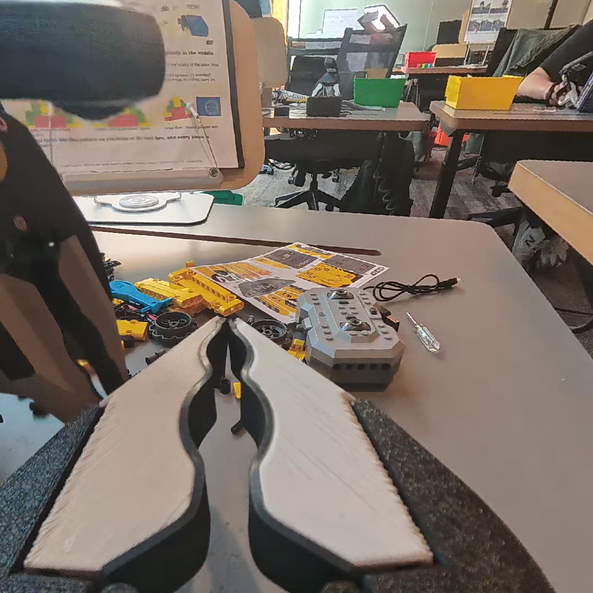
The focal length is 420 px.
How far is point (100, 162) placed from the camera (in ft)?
1.74

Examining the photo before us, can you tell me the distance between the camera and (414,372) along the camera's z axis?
32.8cm

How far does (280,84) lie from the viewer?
5.887 ft

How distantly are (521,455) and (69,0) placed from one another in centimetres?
29.2

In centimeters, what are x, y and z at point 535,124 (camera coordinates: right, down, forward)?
(73.3, -51.8, 159.8)

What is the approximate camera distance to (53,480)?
6.6 cm

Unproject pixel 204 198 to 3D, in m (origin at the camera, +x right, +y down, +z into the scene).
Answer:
(-0.160, -0.156, 0.726)

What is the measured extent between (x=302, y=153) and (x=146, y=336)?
5.562 feet

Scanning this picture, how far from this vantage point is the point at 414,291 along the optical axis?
1.459 feet

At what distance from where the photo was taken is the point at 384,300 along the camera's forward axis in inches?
16.91

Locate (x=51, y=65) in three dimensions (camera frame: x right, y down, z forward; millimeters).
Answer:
(-70, -64, 123)

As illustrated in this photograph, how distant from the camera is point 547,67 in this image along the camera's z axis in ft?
7.63

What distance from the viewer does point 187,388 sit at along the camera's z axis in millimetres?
96

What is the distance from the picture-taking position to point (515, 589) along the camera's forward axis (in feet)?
0.20
